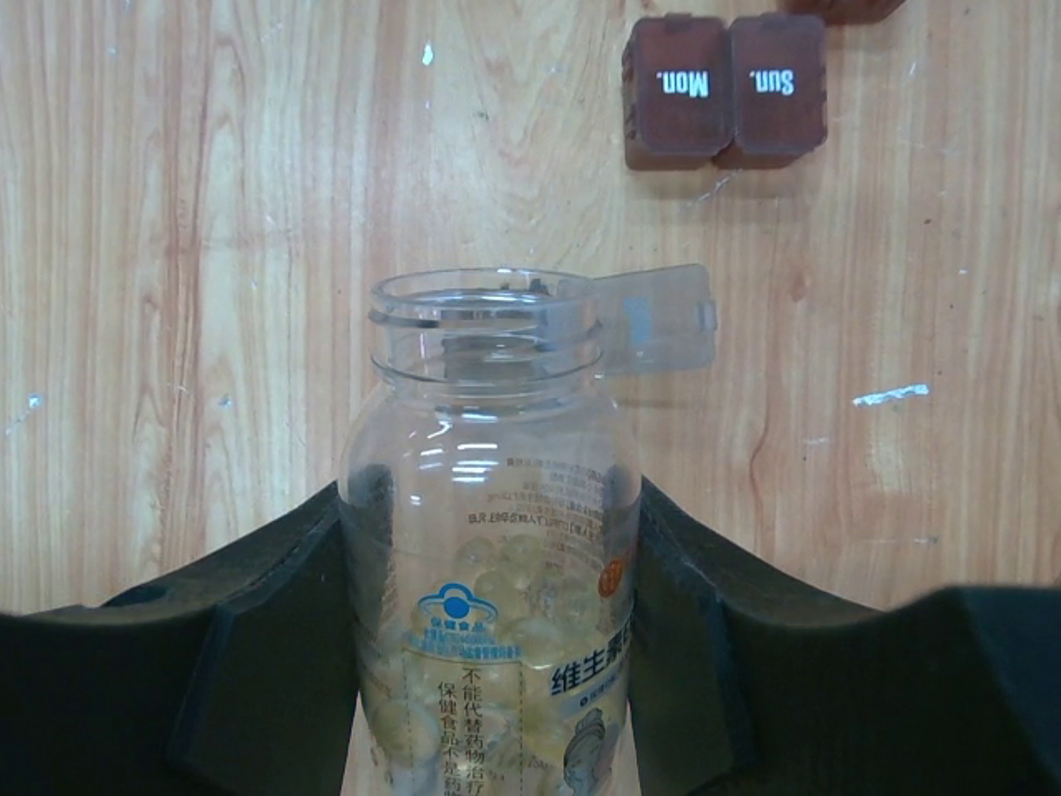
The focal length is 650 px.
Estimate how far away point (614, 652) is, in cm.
10.1
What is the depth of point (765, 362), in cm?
21.1
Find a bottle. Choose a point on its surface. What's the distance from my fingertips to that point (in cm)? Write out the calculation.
Where the fingertips would meet: pixel (497, 479), depth ≈ 14.9 cm
Bottle: pixel (491, 476), depth ≈ 9.0 cm
Ahead = object depth - fingertip depth = 9.0 - 14.9 = -5.9 cm
Right of the fingertips ≈ 0.2 cm
Down from the fingertips ≈ -0.8 cm
Distance = √(ahead² + right² + down²) = √((-5.9)² + 0.2² + (-0.8)²) = 6.0 cm
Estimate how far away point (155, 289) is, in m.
0.200
